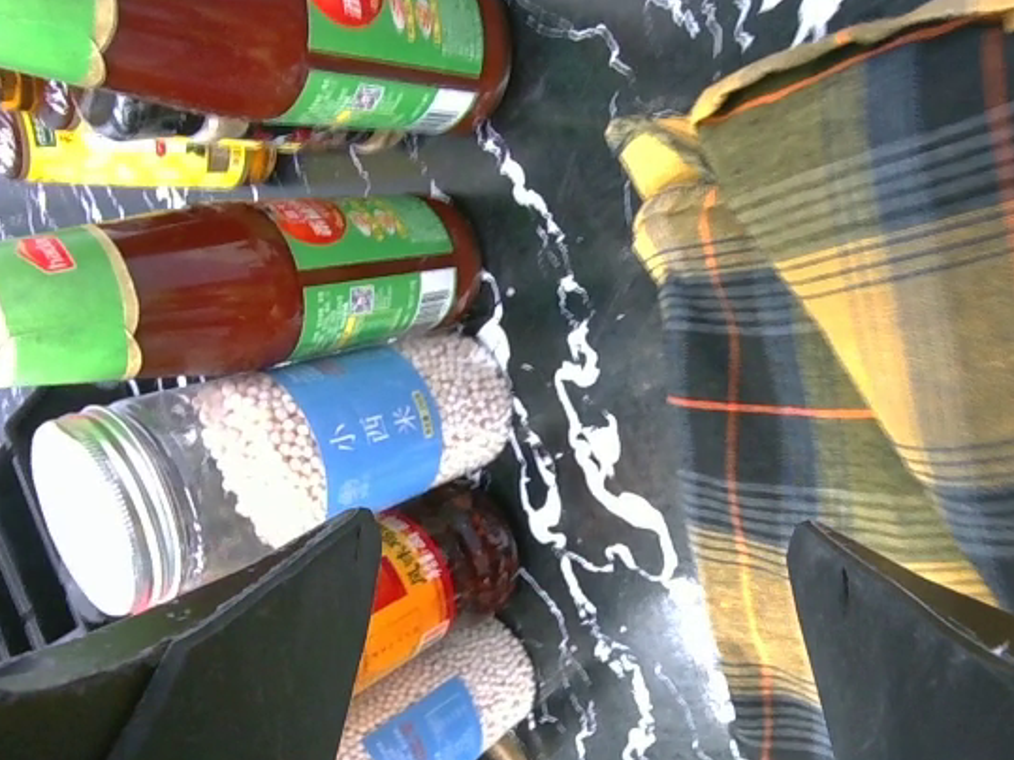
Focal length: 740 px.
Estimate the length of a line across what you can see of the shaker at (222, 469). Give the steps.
True size ~ 15.6 cm
Edges: (49, 532), (500, 370)
Apparent size = sqrt((500 - 49)**2 + (532 - 370)**2) = 479 px
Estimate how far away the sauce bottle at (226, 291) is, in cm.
21.7
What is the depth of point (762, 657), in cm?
22.9
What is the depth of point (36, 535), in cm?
52.8
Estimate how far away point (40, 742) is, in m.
0.058
